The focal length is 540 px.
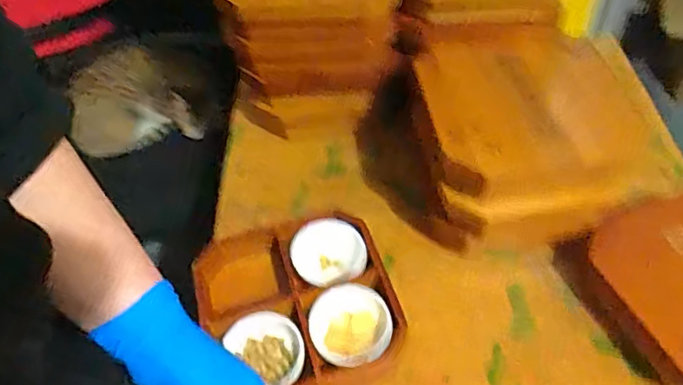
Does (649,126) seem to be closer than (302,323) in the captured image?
No

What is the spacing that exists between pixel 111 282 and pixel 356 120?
19.76 inches

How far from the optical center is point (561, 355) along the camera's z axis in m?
0.584

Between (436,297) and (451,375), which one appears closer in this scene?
(451,375)

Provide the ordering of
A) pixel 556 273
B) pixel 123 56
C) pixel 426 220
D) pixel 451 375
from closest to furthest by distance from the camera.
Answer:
pixel 451 375 < pixel 556 273 < pixel 426 220 < pixel 123 56

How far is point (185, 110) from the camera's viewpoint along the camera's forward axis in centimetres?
116.5

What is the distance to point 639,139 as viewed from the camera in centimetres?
69.6

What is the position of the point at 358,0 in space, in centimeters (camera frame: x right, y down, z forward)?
(2.1, -23.1, 65.0)

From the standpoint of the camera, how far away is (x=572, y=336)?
598mm

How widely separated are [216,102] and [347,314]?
77.9 cm

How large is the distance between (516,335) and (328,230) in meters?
0.251

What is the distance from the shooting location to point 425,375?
57.4 centimetres

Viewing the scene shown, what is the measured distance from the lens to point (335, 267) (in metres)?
0.658

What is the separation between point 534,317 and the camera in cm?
61.8

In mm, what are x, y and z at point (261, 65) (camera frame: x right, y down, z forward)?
(-106, -169, 727)

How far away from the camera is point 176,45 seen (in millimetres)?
1269

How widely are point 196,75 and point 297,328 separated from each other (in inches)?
33.40

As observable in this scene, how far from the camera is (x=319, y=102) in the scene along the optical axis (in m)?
0.753

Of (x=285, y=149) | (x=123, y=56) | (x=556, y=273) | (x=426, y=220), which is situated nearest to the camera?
(x=556, y=273)

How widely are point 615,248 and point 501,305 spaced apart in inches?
5.87

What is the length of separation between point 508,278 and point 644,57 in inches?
63.57

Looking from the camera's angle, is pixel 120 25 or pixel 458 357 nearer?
pixel 458 357

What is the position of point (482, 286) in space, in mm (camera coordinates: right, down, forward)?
(175, 116, 655)
